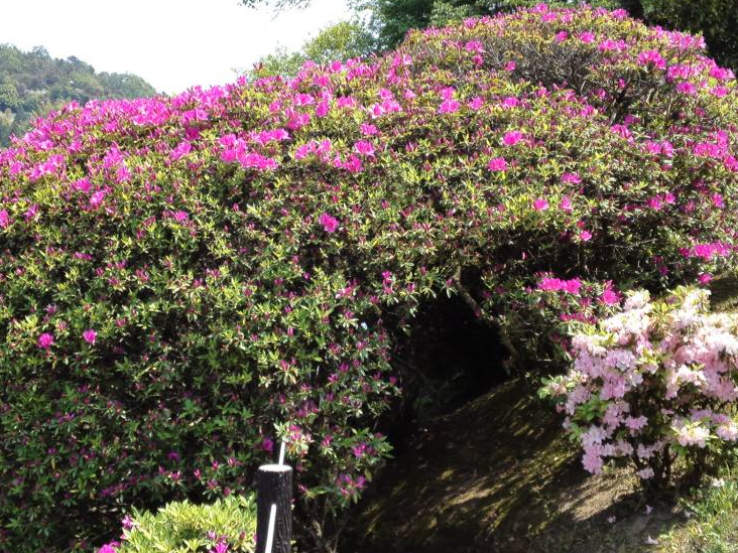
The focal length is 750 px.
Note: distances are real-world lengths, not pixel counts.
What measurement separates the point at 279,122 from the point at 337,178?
60cm

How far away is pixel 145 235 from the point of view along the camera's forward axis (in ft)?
11.9

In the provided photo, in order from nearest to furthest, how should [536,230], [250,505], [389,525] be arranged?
[250,505] → [536,230] → [389,525]

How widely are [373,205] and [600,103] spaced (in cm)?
215

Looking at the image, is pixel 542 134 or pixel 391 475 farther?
pixel 391 475

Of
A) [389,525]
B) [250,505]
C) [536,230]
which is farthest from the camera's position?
[389,525]

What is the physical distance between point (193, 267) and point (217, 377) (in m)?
0.57

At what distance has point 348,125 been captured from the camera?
4.26 m

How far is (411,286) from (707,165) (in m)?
2.39

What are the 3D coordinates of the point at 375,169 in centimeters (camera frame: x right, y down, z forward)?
(3, -59, 410)

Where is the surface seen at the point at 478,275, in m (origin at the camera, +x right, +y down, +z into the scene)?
(0.67, -0.01, 4.62)

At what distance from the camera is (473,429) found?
578 centimetres

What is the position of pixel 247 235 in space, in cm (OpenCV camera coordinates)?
(-60, -20, 366)

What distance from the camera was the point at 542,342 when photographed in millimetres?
4404

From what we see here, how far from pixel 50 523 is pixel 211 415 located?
34.6 inches

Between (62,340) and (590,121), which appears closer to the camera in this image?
(62,340)

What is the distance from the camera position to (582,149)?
14.9 ft

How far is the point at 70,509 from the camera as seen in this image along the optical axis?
3.51 meters

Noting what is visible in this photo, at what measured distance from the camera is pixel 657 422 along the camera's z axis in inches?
146

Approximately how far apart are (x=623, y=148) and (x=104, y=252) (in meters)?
3.10

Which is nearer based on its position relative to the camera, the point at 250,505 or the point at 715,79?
the point at 250,505

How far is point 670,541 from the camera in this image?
12.1 ft

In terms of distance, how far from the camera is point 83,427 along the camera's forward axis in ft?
11.4
